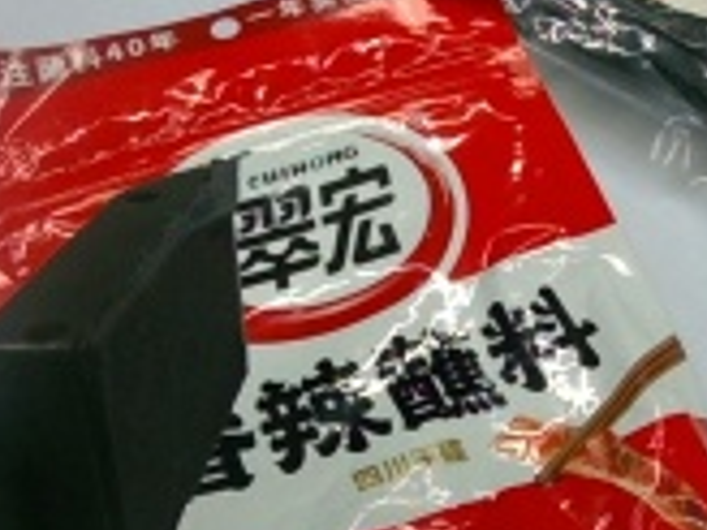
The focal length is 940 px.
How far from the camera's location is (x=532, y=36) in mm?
270

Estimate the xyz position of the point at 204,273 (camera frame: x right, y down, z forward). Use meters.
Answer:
(-0.015, 0.001, 0.098)

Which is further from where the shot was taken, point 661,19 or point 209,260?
point 661,19

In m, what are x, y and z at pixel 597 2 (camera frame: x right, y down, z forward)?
(0.072, -0.077, 0.268)

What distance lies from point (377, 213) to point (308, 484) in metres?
0.08

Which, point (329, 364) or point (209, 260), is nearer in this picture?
point (209, 260)

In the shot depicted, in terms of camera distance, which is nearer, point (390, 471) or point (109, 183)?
point (390, 471)

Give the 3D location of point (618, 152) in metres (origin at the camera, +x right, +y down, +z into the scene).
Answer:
(0.079, -0.033, 0.268)

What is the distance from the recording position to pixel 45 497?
0.262ft

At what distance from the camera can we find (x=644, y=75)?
0.848 feet

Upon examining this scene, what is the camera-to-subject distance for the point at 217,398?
0.331 ft

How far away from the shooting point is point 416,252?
241mm

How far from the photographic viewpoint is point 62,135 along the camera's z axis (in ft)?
0.83

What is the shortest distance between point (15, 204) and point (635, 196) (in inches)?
6.46

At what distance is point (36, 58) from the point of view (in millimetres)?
261

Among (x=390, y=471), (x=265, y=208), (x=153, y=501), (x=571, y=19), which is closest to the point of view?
(x=153, y=501)

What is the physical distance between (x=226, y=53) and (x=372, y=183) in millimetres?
56

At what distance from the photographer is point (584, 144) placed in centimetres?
27.0

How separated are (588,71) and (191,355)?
200 millimetres

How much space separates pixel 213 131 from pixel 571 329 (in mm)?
108

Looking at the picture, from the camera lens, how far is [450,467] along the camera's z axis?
20.2 centimetres

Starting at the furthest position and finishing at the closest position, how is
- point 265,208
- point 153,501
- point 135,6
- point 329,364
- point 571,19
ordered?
point 135,6
point 571,19
point 265,208
point 329,364
point 153,501

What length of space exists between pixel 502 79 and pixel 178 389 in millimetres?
194
